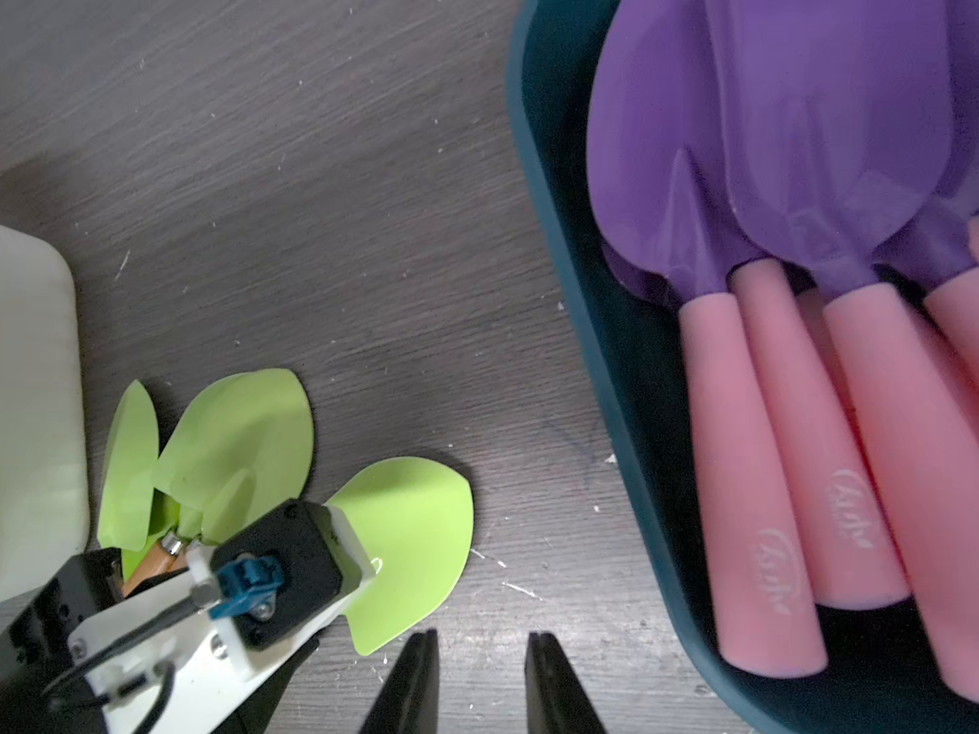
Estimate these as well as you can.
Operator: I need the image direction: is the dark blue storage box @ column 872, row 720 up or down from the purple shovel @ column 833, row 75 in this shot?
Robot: Down.
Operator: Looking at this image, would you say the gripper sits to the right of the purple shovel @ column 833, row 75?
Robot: No.
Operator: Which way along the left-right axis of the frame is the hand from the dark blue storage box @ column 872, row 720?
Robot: Left.
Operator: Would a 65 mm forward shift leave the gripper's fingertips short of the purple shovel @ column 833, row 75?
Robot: Yes.
